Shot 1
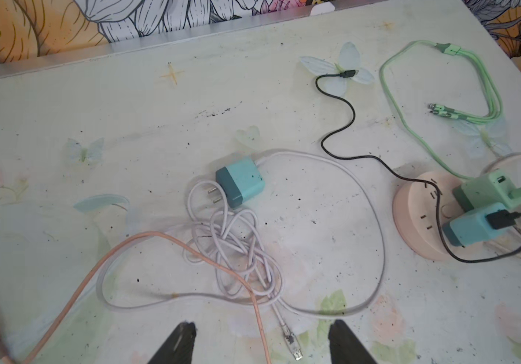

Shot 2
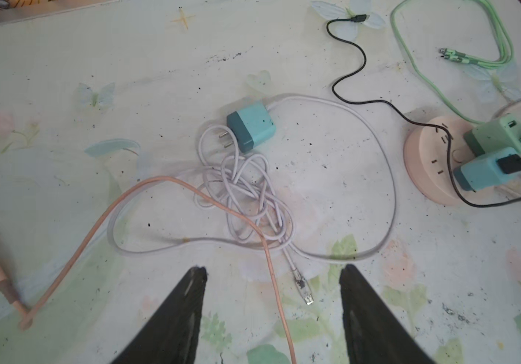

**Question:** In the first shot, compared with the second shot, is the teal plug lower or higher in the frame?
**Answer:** lower

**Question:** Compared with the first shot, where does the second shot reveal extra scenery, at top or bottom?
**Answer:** bottom

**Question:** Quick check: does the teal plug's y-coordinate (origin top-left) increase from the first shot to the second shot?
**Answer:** no

